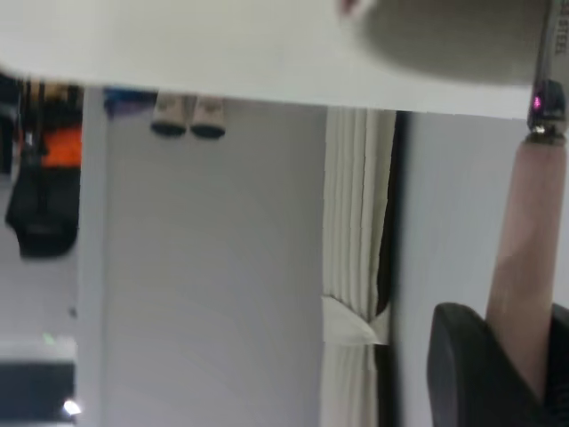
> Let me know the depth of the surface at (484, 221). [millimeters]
~808 mm
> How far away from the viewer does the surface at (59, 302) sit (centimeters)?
~412.4 cm
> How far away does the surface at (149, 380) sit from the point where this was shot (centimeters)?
~154.9 cm
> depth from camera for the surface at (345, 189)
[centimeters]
~138.8 cm
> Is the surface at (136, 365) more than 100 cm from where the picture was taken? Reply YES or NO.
YES
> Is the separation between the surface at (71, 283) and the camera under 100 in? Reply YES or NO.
NO
